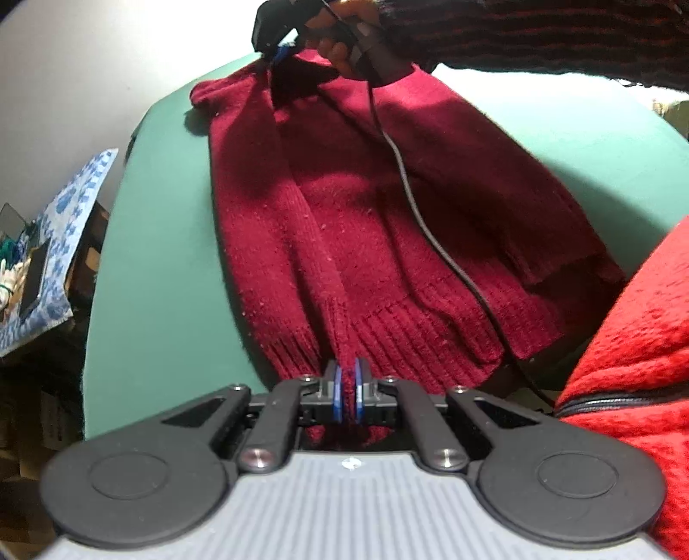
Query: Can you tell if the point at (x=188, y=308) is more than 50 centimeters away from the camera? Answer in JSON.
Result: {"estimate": false}
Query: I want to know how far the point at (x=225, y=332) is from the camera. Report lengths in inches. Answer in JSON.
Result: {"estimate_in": 8.6}
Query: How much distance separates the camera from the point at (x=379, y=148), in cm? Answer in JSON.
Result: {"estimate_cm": 25.4}
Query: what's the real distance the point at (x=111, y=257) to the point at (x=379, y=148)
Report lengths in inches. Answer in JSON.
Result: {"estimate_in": 12.5}
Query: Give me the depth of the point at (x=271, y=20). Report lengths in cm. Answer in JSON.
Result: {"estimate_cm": 25.1}
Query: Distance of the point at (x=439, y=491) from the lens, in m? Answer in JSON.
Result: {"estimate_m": 0.050}
